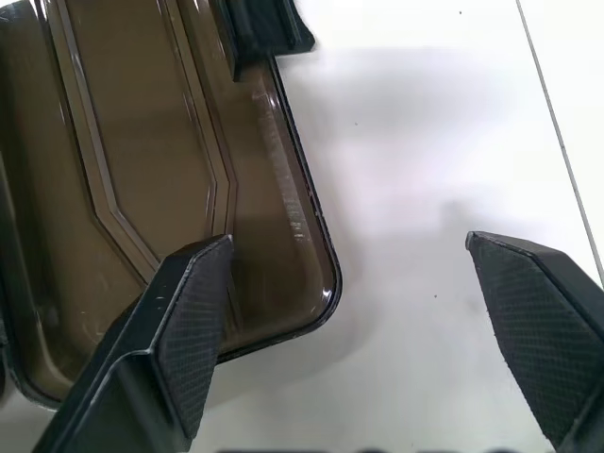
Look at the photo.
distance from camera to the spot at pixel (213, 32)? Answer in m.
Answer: 0.115 m
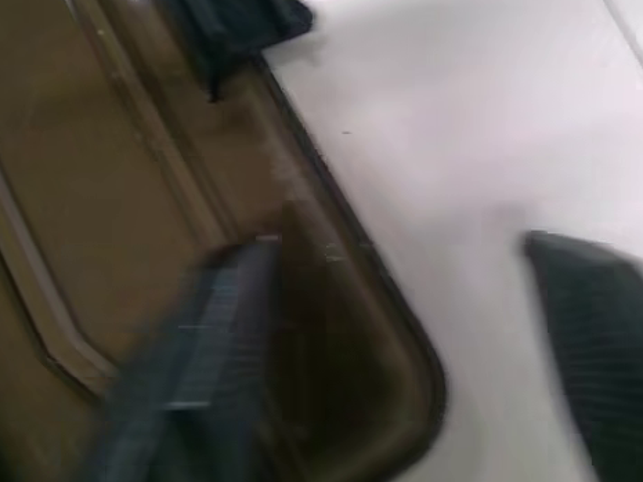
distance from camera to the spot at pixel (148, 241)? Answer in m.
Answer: 0.103 m
